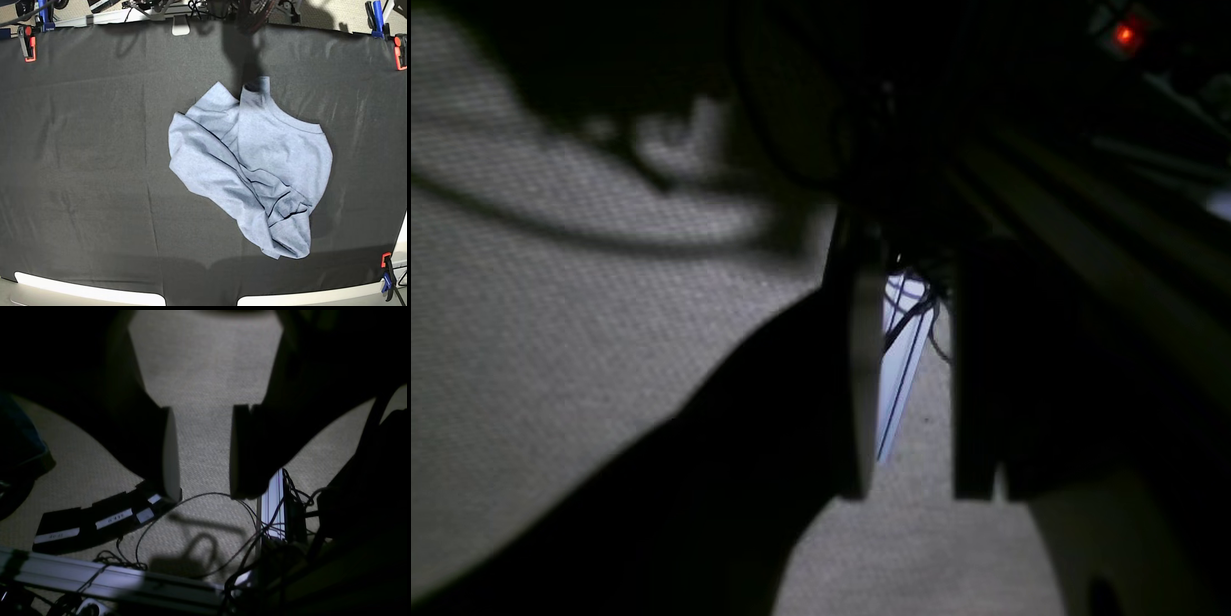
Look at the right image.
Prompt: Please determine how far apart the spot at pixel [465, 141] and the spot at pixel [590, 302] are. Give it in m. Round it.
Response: 0.17 metres.

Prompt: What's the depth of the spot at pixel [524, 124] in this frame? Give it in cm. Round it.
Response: 58 centimetres.

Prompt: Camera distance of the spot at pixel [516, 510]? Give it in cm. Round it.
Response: 79 centimetres.

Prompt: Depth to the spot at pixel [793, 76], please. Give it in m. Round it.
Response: 0.55 metres.

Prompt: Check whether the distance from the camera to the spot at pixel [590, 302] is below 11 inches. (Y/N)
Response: N.

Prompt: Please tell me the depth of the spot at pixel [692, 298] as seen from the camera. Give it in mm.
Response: 657 millimetres.

